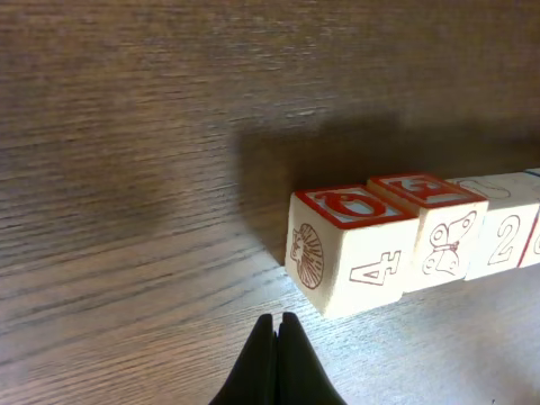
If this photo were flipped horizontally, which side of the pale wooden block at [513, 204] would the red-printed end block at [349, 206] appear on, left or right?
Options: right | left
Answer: right
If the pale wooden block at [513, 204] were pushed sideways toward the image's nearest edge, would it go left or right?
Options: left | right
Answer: right
